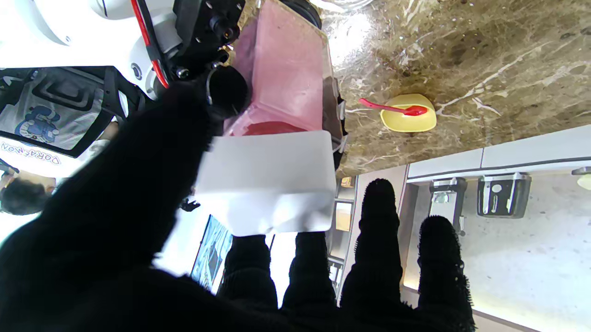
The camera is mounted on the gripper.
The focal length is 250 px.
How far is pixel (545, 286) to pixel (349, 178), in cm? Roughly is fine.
~68 centimeters.
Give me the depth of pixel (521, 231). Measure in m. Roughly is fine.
~0.52 meters.
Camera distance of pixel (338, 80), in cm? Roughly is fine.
~45 centimeters.
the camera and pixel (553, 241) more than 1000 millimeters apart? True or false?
False.
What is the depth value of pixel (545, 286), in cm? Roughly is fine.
~46 centimeters.
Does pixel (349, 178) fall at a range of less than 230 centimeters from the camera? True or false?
True.
